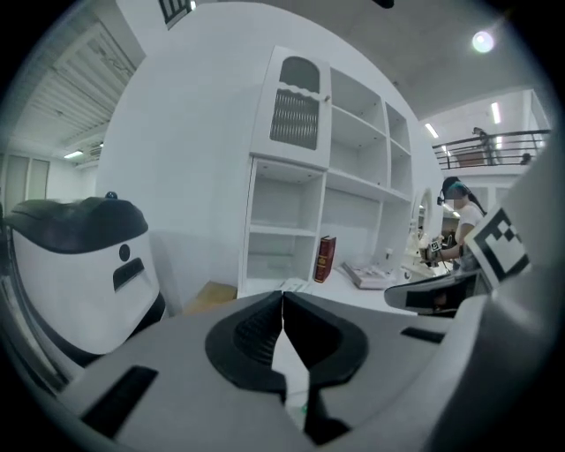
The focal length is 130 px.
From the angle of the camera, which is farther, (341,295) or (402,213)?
(402,213)

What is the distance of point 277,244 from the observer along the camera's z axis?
75.2cm

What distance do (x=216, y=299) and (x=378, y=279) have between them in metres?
0.800

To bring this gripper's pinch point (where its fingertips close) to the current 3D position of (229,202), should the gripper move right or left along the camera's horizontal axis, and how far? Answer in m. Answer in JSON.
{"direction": "left", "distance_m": 0.283}

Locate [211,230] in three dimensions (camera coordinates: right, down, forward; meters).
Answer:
(-0.381, 0.028, 0.677)

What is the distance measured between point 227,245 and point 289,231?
39.4 cm

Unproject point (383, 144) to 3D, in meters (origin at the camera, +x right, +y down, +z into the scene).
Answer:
(0.589, -0.471, 0.589)

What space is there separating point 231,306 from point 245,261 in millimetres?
425

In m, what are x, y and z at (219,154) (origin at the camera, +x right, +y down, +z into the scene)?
(-0.335, -0.382, 0.633)

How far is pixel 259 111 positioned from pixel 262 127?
0.238 feet

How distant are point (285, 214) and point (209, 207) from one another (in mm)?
415

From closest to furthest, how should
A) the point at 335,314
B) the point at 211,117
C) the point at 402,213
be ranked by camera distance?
1. the point at 335,314
2. the point at 211,117
3. the point at 402,213

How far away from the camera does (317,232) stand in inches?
20.55

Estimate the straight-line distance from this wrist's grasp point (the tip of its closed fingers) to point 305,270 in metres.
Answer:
0.514

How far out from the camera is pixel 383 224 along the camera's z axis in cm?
89.6

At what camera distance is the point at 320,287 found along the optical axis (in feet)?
1.948

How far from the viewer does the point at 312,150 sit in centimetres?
46.0

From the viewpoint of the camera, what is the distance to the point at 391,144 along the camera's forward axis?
1.979 feet

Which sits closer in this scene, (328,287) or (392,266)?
(328,287)

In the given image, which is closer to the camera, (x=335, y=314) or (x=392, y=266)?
(x=335, y=314)

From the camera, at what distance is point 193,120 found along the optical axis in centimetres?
56.5

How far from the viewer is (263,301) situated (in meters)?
0.086

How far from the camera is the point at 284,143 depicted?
17.11 inches

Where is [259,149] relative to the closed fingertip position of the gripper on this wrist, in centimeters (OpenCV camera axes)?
(-8.2, -31.5, 30.9)

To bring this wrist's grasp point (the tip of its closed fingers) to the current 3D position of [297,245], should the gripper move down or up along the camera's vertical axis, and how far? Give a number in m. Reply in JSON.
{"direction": "down", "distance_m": 0.055}

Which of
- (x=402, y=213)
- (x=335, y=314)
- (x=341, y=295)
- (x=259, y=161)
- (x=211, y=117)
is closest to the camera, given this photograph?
(x=335, y=314)

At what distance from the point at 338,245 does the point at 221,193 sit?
791 mm
